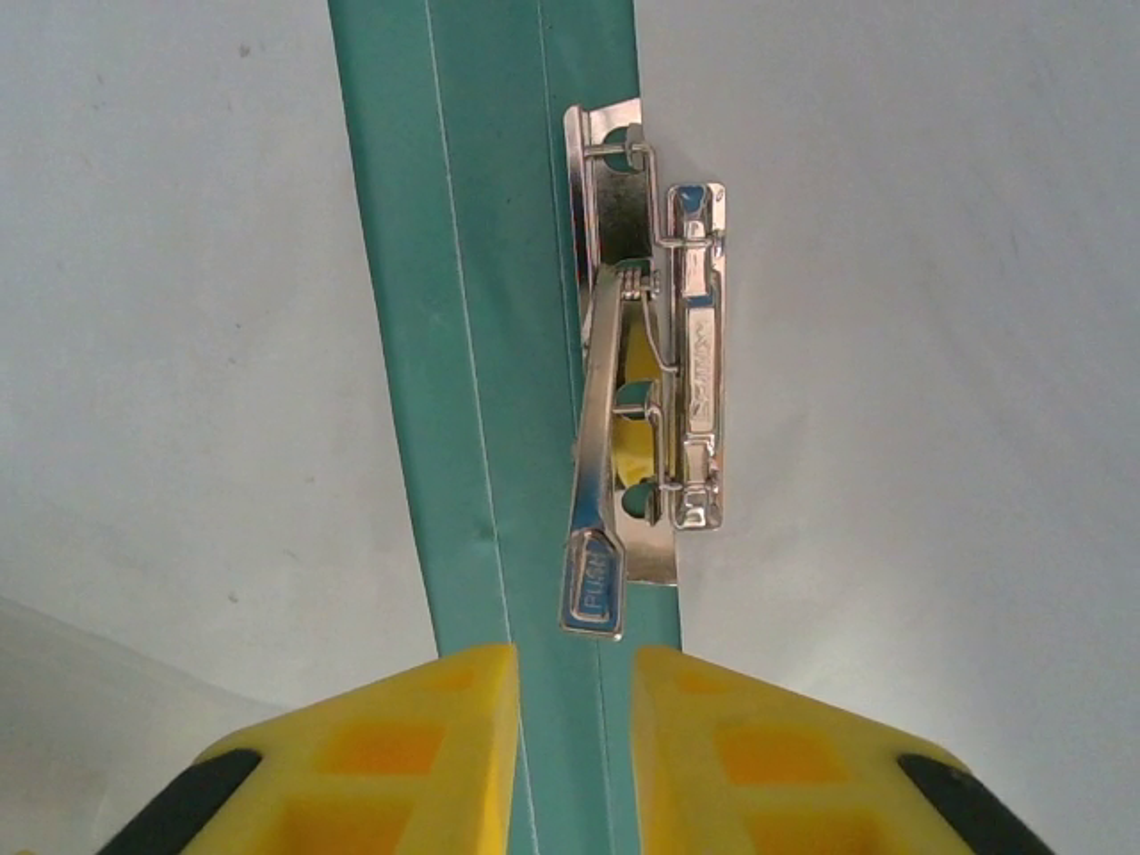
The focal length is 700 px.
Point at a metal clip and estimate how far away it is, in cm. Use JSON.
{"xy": [647, 257], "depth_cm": 13.6}
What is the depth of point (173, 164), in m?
0.13
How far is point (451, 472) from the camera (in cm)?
15.1
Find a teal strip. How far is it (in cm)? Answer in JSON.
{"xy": [460, 89], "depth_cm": 12.9}
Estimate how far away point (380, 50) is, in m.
0.13
